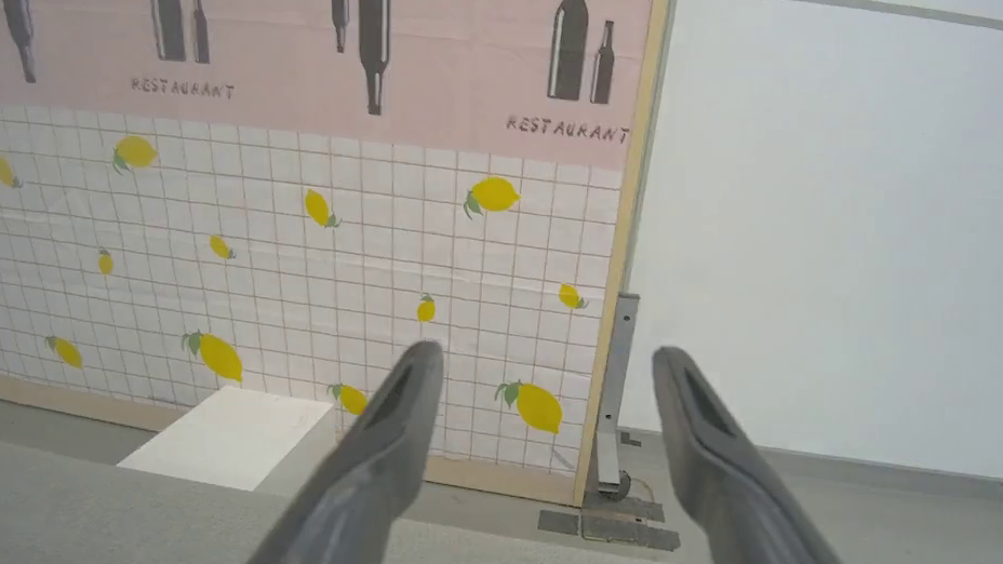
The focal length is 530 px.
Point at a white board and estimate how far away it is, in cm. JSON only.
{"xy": [925, 269], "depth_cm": 92.2}
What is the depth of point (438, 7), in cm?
73.1
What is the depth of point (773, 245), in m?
0.94
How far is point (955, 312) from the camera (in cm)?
94.0
